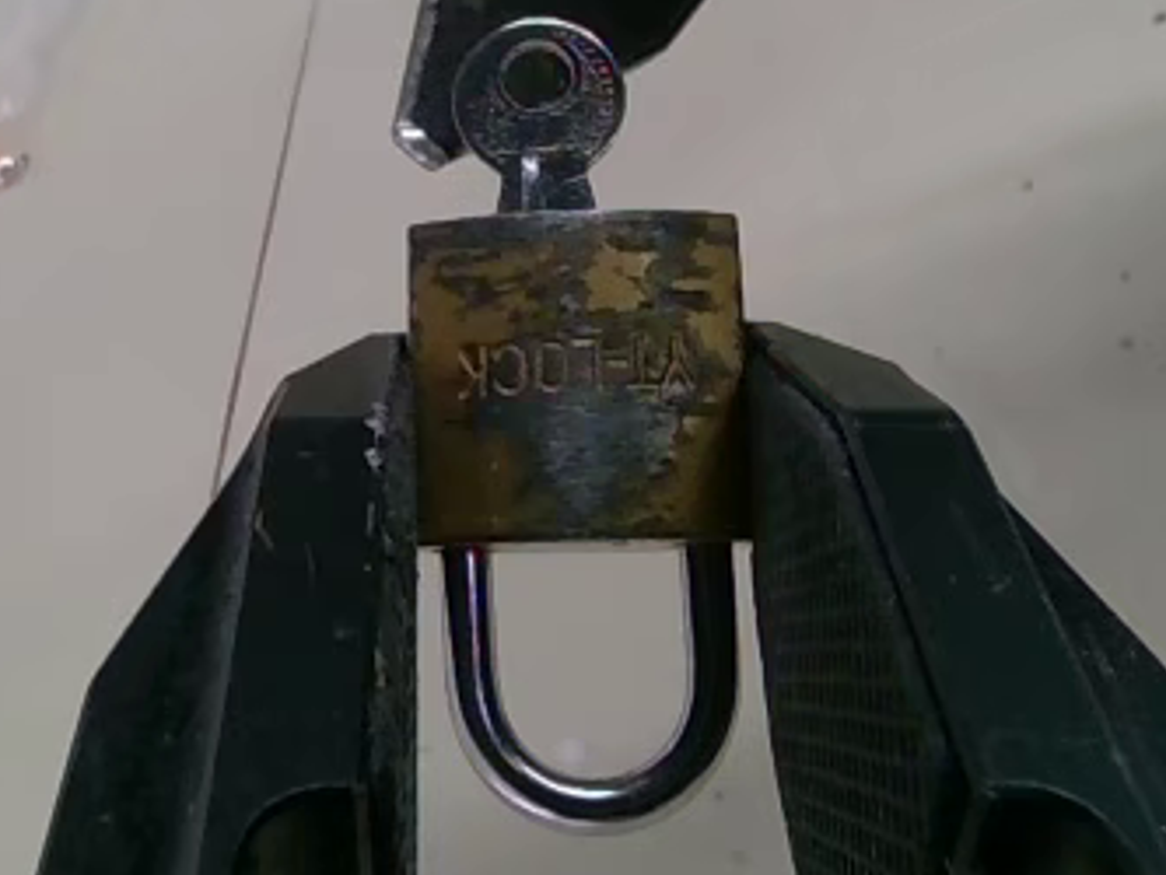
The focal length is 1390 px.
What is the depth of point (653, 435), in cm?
9.3
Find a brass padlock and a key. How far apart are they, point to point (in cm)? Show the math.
Brass padlock: at (572, 330), depth ≈ 9.4 cm
Key: at (540, 85), depth ≈ 10.8 cm
Difference across the image ≈ 1.9 cm
Depth difference = 10.8 − 9.4 = 1.4 cm
Distance = √(difference across the image² + depth difference²) = √(1.9² + 1.4²) = 2.4 cm
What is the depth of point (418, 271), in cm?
9.8
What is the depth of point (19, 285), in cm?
43.7
